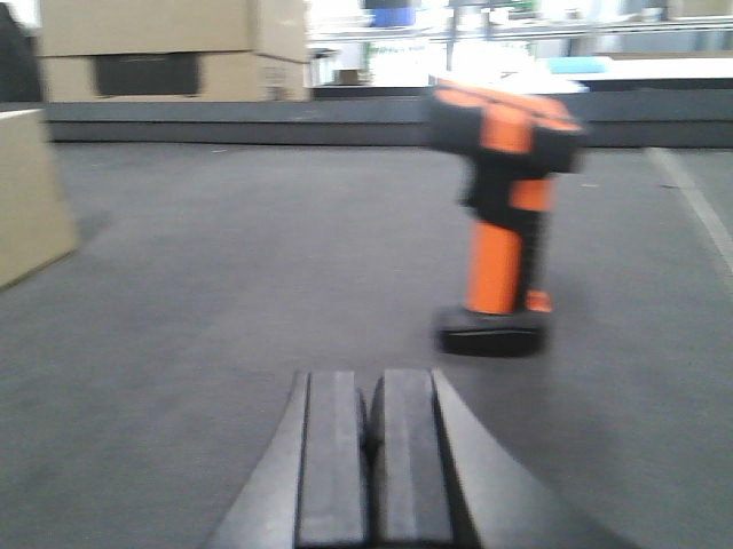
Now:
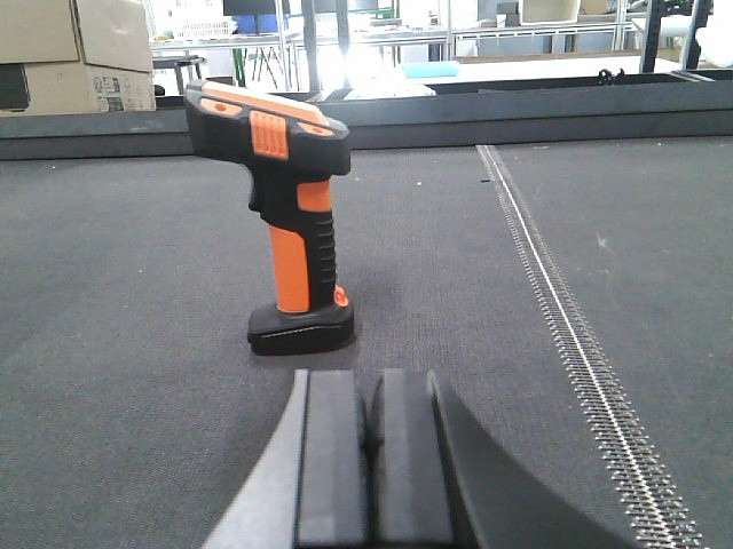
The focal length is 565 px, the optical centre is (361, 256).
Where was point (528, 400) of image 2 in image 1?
out of view
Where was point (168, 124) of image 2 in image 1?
[327, 114]
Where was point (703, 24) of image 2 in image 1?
out of view
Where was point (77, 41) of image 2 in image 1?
[249, 32]
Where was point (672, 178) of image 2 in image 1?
out of view
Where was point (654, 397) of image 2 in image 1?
out of view
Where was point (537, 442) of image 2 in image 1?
out of view
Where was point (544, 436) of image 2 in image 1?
out of view
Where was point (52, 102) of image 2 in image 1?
[222, 89]
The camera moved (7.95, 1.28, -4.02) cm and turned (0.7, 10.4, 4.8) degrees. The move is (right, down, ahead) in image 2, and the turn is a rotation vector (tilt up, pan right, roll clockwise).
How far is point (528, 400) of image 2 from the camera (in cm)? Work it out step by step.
Match in image 1: out of view, so can't triangulate
Depth ≈ 34.6 cm
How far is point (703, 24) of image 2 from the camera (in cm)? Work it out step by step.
Match in image 1: out of view, so can't triangulate
Depth ≈ 185.0 cm
